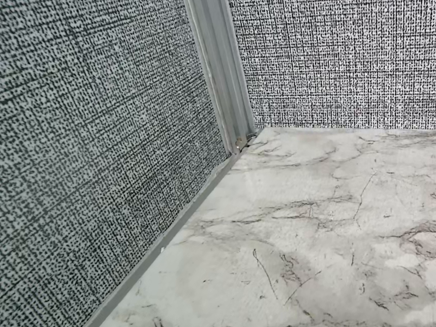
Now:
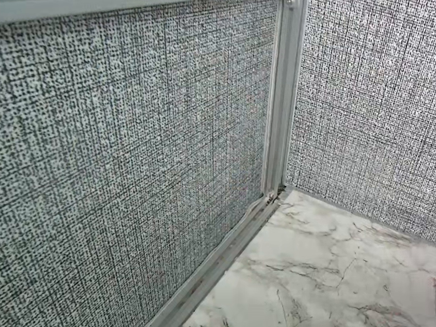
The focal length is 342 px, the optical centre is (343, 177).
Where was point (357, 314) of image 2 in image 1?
[400, 244]
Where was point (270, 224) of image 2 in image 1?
[234, 171]
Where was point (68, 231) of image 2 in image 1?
out of view
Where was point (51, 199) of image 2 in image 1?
out of view
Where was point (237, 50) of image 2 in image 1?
out of view
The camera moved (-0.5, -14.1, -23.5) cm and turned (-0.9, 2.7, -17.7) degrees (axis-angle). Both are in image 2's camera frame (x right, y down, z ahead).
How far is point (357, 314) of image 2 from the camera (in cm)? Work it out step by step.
In image 1: (400, 244)
Lens distortion: small, but non-square pixels can throw off triangulation
Depth ≈ 53.8 cm
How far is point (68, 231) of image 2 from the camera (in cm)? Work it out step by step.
In image 1: out of view, so can't triangulate
Depth ≈ 33.7 cm
